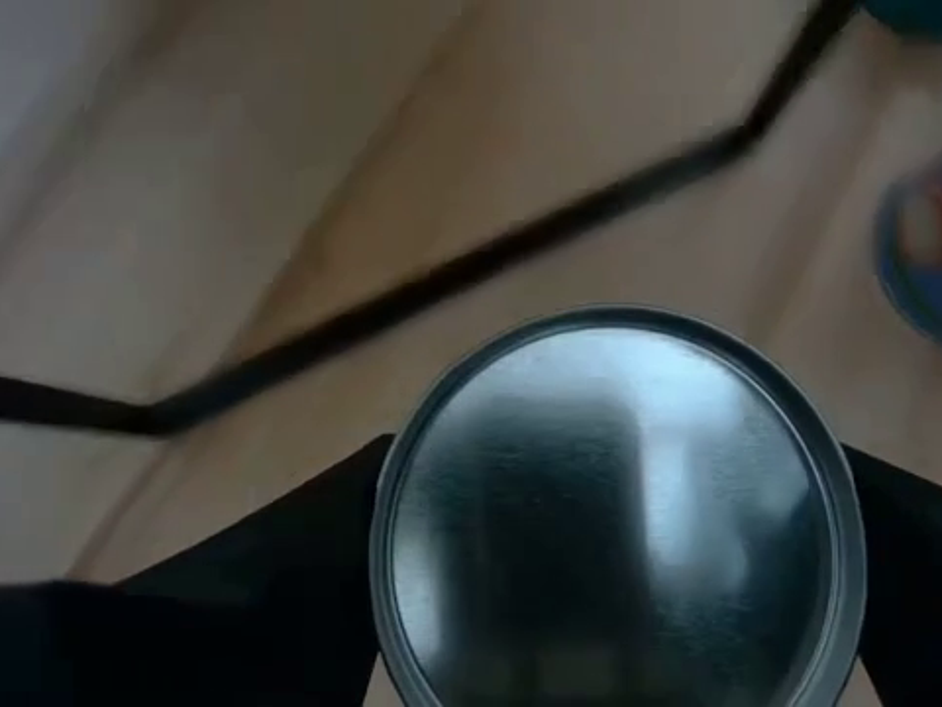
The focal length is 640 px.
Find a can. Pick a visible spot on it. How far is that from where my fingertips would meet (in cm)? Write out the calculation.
Where the fingertips would meet: at (618, 470), depth ~ 11.0 cm
Can: at (619, 560), depth ~ 8.0 cm
Forward = object depth - fingertip depth = 8.0 - 11.0 = -3.0 cm
Right of the fingertips ~ -0.3 cm
Down from the fingertips ~ 0.6 cm
Total distance = sqrt(forward**2 + right**2 + down**2) = sqrt((-3.0)**2 + (-0.3)**2 + 0.6**2) = 3.1 cm
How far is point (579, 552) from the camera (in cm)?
8.1
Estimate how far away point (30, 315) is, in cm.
18.2
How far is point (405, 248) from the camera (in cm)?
19.6
